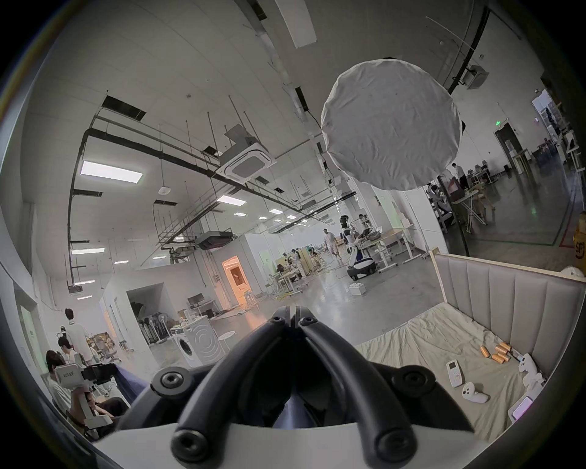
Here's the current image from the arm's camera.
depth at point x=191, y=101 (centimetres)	278
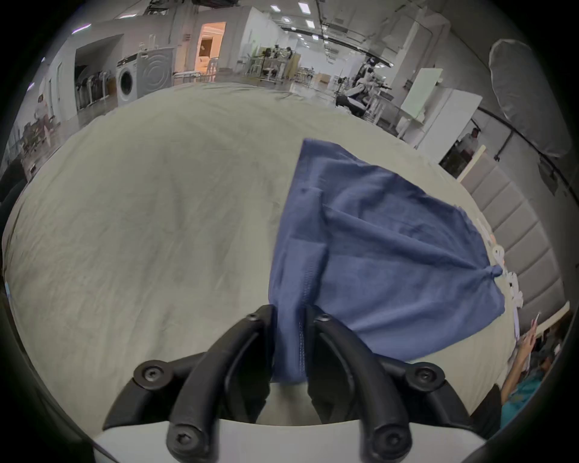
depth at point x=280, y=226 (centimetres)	16
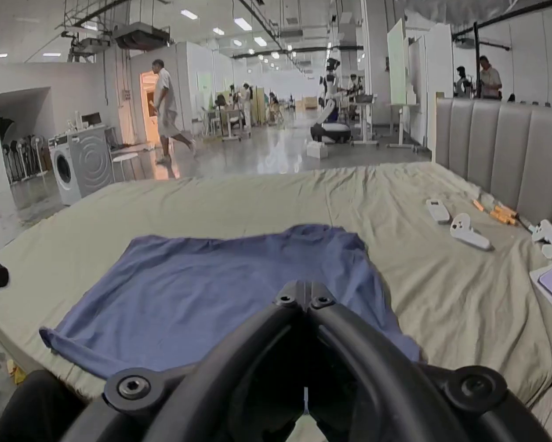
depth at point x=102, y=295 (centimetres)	48
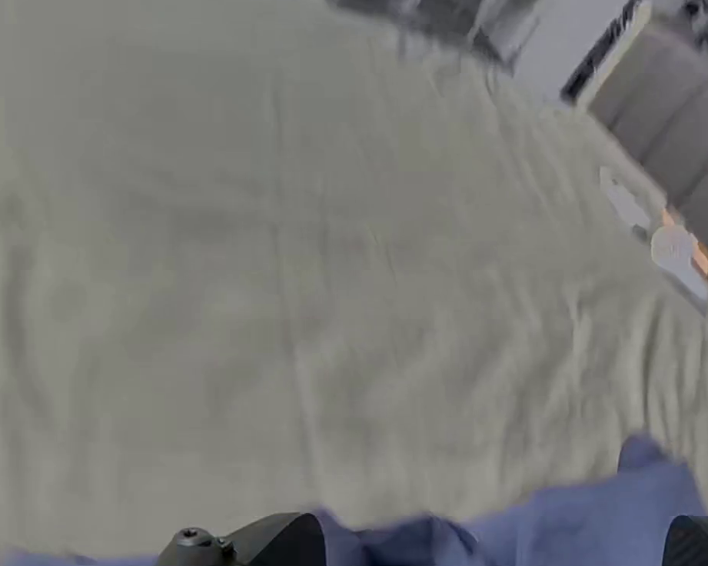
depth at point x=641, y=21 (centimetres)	90
